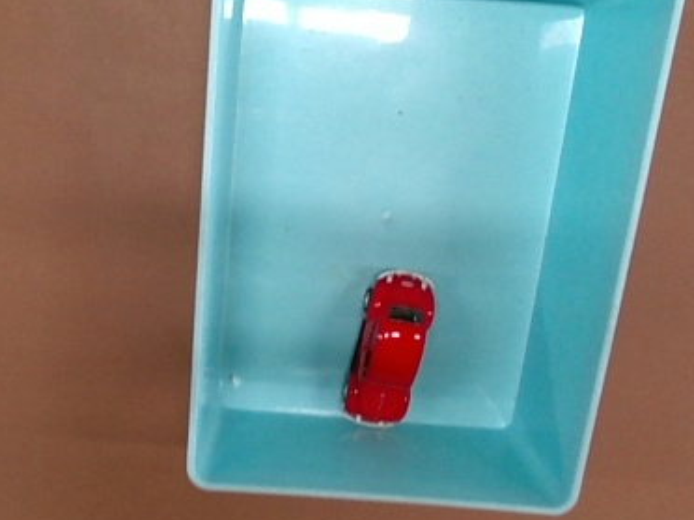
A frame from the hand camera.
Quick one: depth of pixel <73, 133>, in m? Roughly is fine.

0.47 m

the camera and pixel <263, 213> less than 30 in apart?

yes

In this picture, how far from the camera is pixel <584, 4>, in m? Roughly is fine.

0.48 m

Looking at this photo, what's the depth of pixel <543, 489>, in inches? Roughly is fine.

18 in

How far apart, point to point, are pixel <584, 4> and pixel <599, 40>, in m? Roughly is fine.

0.03 m

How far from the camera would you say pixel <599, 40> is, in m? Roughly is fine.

0.47 m

